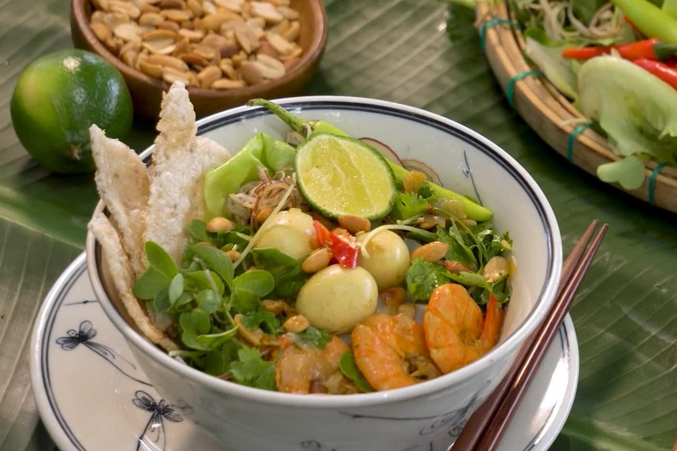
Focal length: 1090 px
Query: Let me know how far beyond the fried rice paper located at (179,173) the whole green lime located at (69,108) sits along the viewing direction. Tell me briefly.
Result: By about 108 mm.
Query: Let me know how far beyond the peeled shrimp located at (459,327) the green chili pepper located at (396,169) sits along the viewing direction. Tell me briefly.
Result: By about 60 mm.
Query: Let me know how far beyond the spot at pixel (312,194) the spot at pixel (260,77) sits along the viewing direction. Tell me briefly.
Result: By about 160 mm.
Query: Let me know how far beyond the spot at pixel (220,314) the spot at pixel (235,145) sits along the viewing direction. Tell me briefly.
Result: By about 61 mm.
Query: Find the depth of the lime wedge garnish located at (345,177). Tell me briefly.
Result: Estimated at 410 mm.
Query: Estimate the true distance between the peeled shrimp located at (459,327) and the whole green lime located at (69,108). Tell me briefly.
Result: Best guess: 232 mm.
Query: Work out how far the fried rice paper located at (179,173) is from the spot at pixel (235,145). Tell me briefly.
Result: ~40 mm
